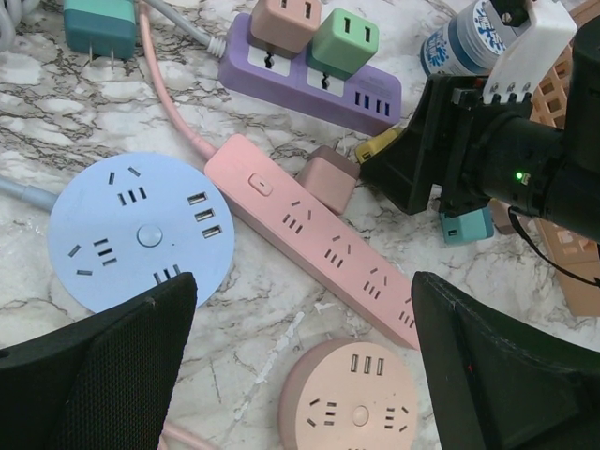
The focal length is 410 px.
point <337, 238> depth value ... 315 mm.
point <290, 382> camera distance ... 300 mm.
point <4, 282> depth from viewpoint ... 246 mm.
